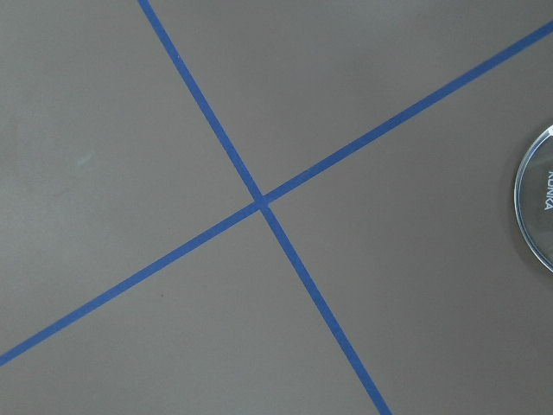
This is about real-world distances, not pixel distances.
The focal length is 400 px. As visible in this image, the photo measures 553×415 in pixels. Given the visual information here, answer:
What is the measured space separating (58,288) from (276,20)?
372 millimetres

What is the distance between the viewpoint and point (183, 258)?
42.2 cm

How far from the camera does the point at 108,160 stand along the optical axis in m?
0.438

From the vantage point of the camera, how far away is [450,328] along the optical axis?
38.9 cm

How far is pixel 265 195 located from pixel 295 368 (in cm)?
17.7

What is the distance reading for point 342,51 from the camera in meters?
0.419

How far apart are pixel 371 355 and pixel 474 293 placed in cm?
11.7

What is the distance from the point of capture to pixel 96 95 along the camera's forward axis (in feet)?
1.460

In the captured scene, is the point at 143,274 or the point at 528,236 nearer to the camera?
the point at 528,236

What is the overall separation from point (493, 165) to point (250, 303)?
28.0cm

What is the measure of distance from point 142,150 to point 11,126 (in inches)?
6.27

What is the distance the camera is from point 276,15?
0.429 metres

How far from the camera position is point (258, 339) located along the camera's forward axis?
408 mm

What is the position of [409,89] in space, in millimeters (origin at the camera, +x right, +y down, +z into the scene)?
(135, -122, 409)

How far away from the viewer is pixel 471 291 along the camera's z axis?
1.277ft

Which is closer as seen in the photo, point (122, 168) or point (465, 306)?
point (465, 306)

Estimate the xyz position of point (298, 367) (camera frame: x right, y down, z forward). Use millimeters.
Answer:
(22, 159, 402)

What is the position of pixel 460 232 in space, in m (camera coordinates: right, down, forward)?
(0.181, 0.023, 0.394)

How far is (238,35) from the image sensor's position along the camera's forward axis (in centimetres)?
43.2

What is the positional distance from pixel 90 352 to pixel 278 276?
0.714 feet

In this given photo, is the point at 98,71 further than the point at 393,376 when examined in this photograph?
Yes
